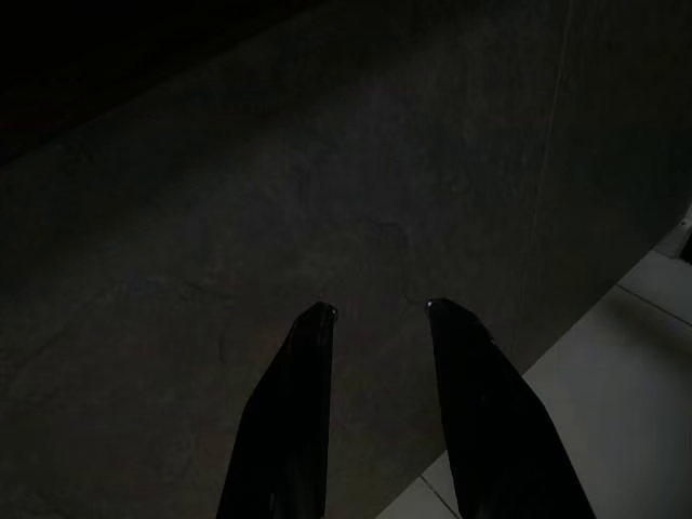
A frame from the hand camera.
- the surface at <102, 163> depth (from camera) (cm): 16.4
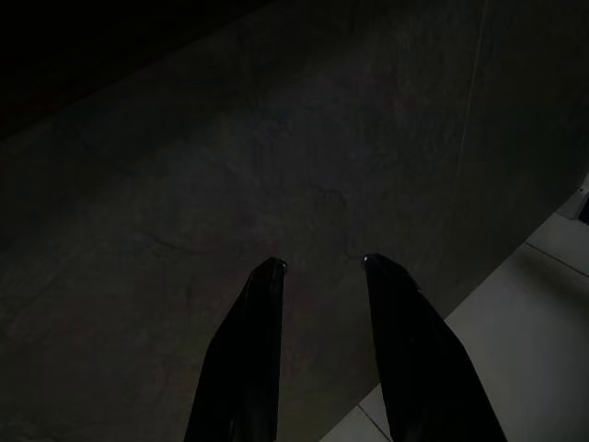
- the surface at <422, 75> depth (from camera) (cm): 28.4
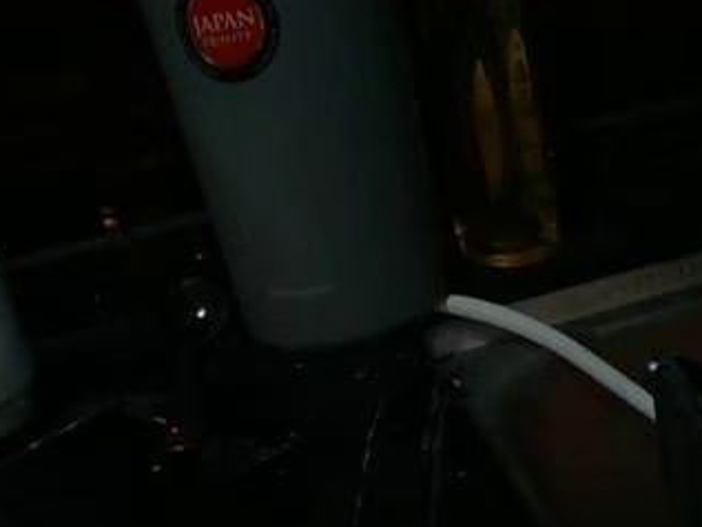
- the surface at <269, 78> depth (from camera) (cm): 40.8
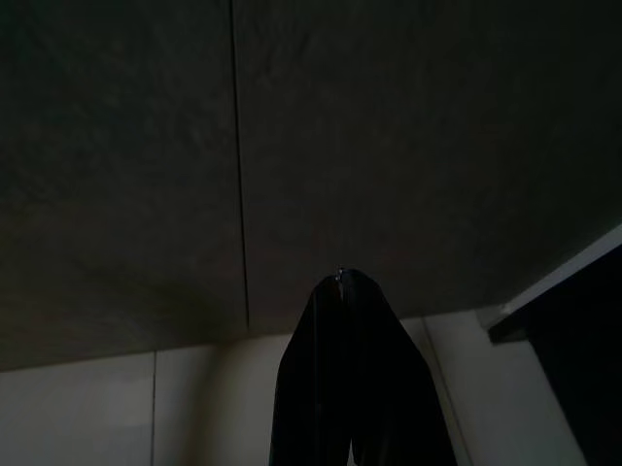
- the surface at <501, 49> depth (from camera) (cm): 27.5
